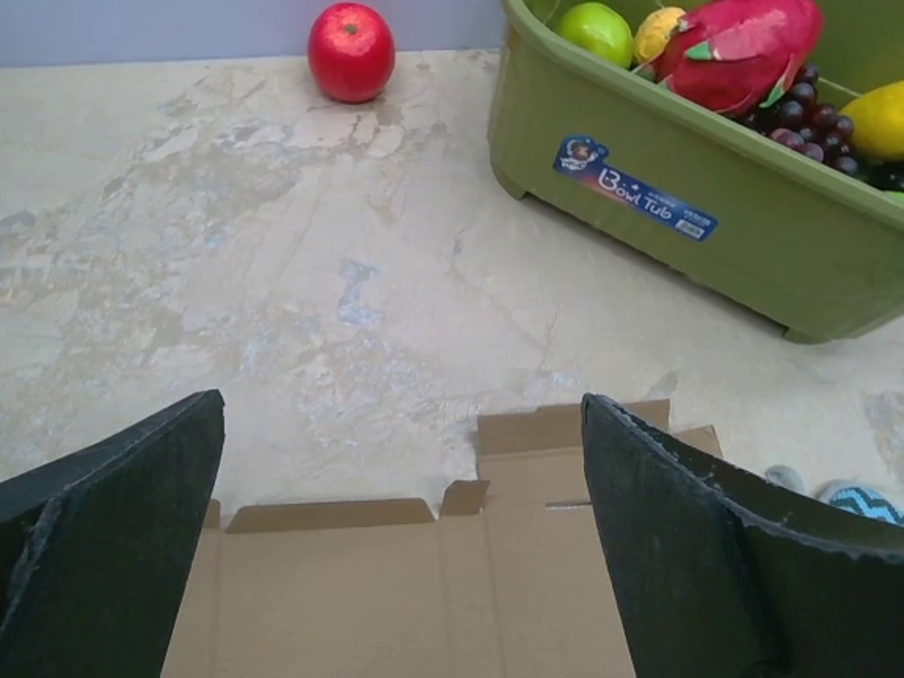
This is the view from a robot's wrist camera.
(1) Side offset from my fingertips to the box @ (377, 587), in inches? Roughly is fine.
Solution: 1 to the left
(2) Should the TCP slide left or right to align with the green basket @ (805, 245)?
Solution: right
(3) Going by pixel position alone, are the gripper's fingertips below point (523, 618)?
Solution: no
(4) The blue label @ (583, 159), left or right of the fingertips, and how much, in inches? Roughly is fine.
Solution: 5 to the right
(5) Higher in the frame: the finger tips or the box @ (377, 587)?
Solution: the finger tips
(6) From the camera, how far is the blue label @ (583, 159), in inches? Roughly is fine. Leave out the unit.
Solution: 17
